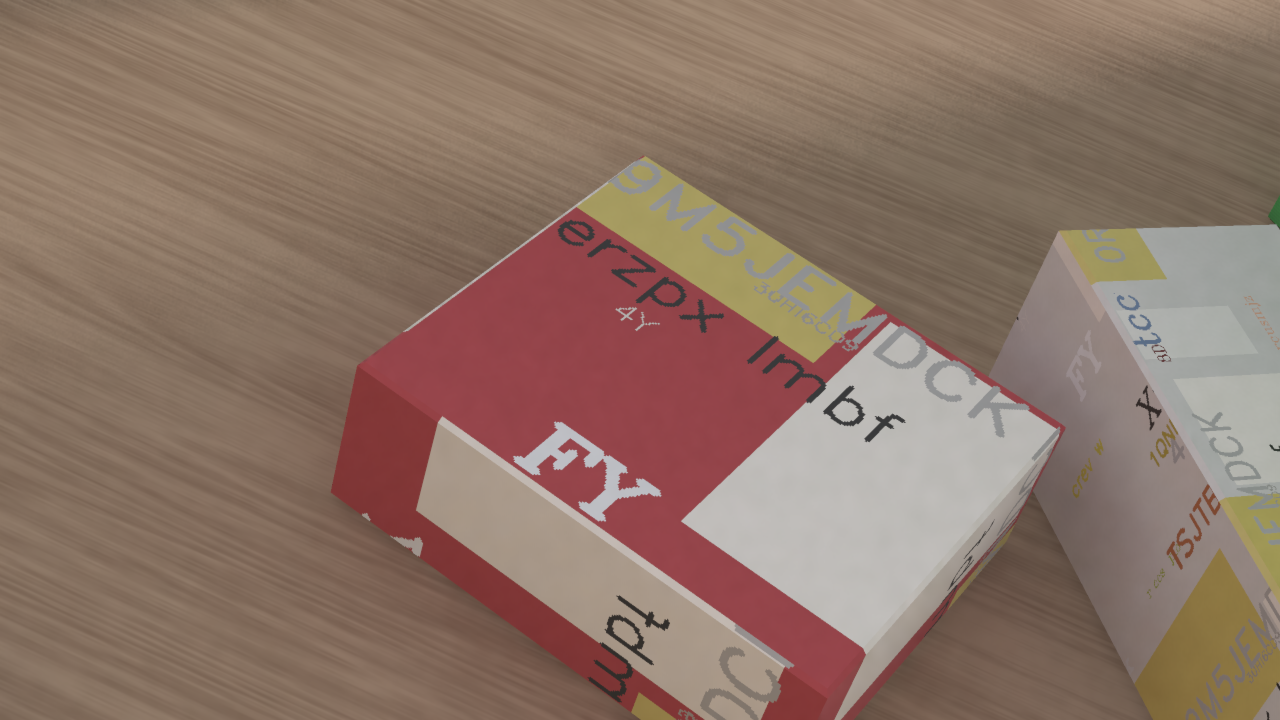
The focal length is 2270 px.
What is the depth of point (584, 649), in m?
0.333
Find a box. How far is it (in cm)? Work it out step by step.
Pixel: (690, 460)
Edges: (438, 306), (933, 624)
Span in pixels = sqrt((933 - 438)^2 + (624 - 306)^2) = 588 px
Real span: about 9.0 cm
Distance from the camera = focal length * real span / span in pixels = 2270 * 9.0 / 588 = 34.7 cm
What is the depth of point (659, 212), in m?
0.371
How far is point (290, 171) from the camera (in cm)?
40.3
